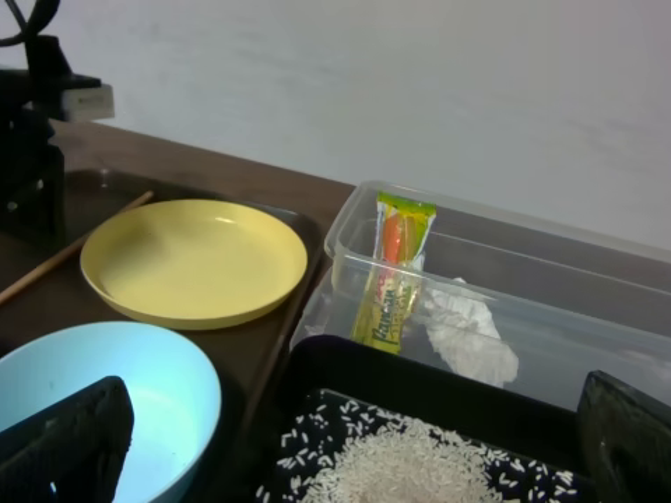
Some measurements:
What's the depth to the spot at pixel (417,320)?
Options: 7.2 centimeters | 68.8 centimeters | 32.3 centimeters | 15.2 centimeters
32.3 centimeters
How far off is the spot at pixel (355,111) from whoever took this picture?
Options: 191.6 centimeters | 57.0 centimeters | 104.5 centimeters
57.0 centimeters
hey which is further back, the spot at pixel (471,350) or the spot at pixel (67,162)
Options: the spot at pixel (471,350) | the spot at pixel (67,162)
the spot at pixel (67,162)
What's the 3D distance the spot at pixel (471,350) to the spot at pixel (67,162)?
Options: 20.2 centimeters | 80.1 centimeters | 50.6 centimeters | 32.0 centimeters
50.6 centimeters
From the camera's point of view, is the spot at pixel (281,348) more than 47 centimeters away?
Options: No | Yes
No
